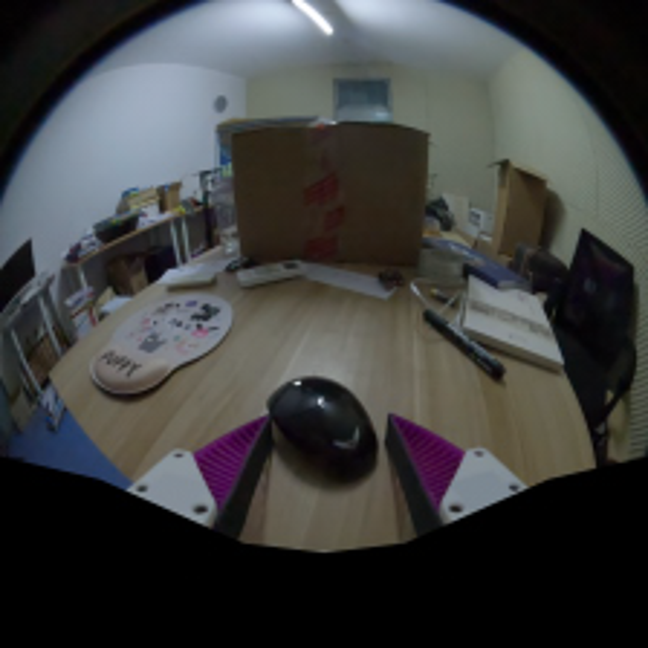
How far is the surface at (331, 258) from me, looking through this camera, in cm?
From the viewpoint of this photo, the surface at (331, 258) is 55 cm away.
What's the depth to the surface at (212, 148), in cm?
In camera coordinates, the surface at (212, 148) has a depth of 270 cm.
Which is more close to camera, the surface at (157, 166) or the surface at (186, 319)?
The surface at (157, 166) and the surface at (186, 319) differ in depth, and the closer of them is the surface at (186, 319).
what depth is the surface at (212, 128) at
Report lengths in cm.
The surface at (212, 128) has a depth from the camera of 252 cm.
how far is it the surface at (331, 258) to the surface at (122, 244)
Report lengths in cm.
The distance of the surface at (331, 258) from the surface at (122, 244) is about 244 cm.
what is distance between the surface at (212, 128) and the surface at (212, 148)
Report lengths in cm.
The 3D distance between the surface at (212, 128) and the surface at (212, 148) comes to 35 cm.
